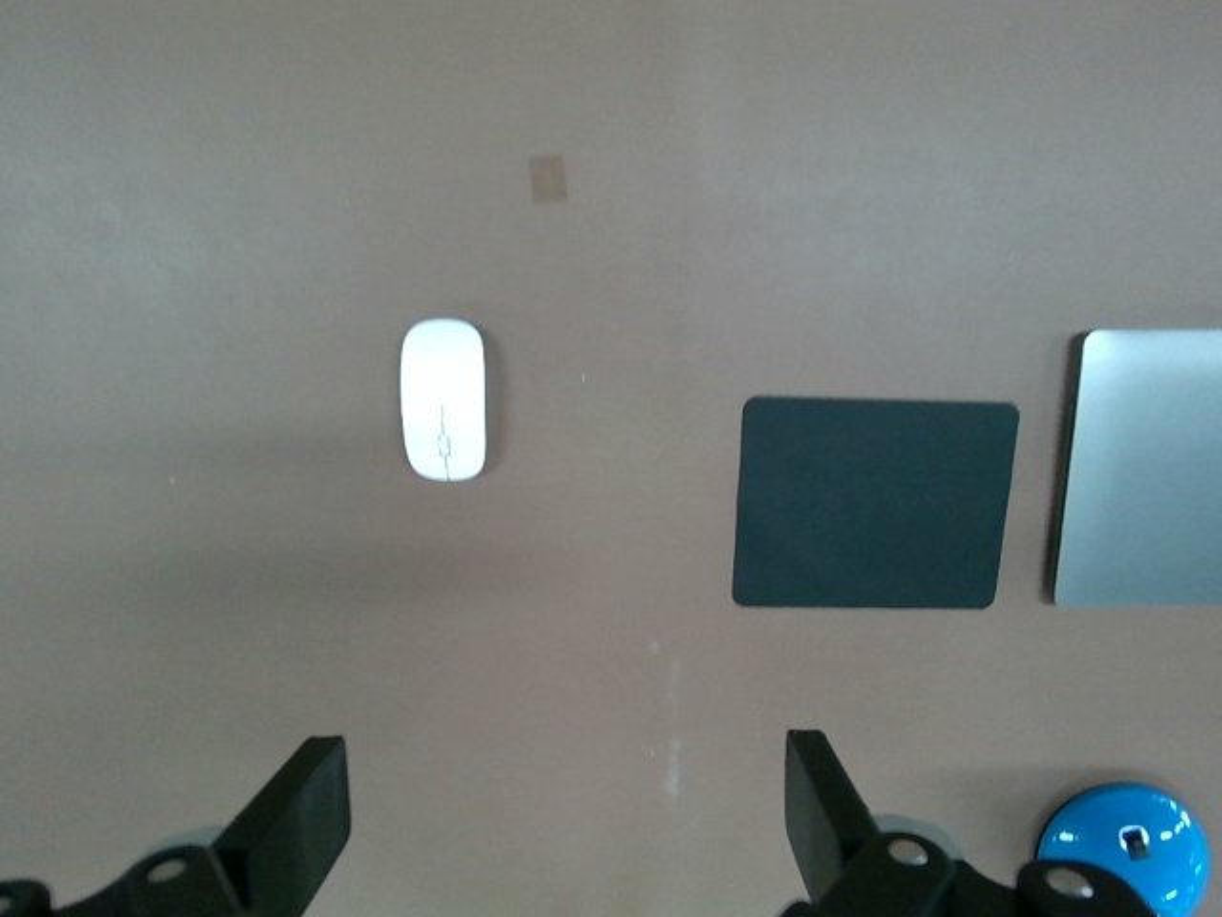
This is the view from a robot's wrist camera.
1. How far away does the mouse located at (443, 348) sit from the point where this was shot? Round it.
51 cm or so.
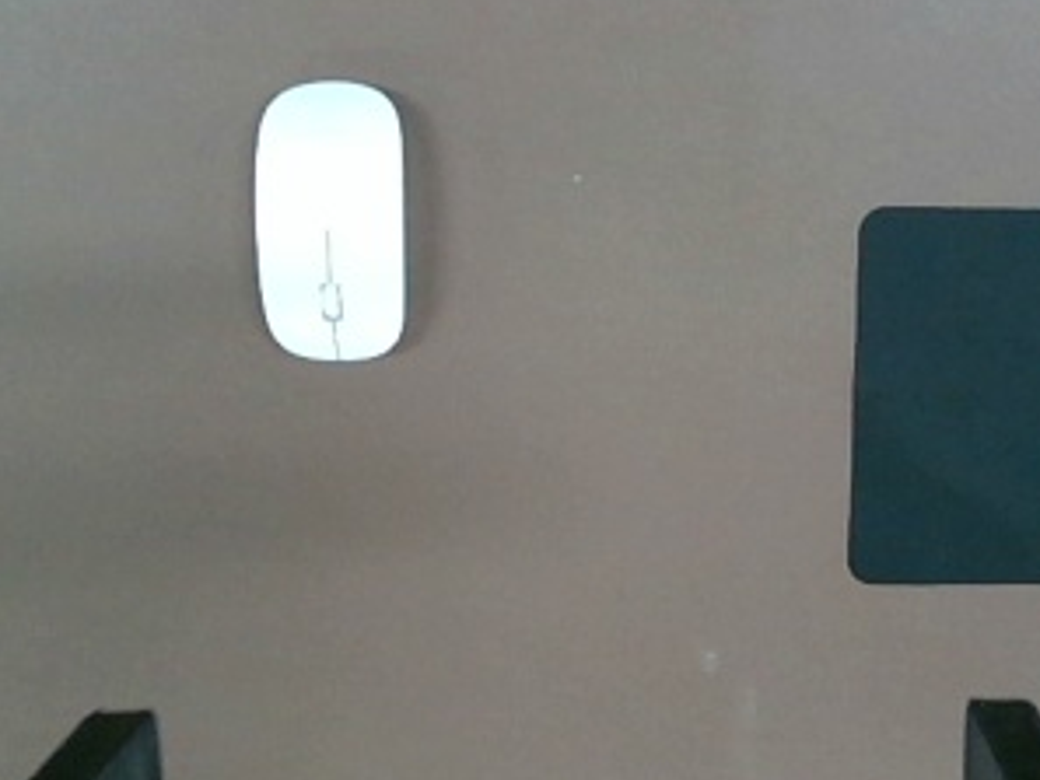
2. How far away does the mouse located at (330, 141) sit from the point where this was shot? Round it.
53 cm or so.
